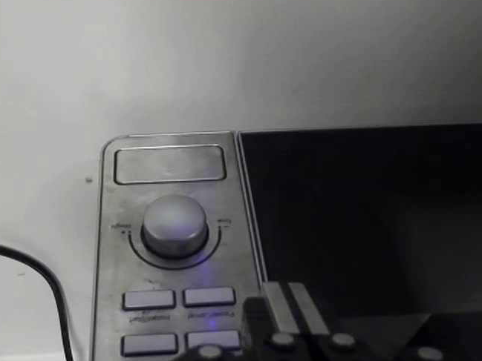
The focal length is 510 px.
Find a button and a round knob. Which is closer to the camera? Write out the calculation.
Button: at (150, 343), depth ≈ 21.3 cm
Round knob: at (173, 221), depth ≈ 23.9 cm
Compare the depths: 21.3 < 23.9
Closer: button
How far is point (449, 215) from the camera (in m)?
0.259
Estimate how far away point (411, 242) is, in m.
0.249
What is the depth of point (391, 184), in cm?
27.0
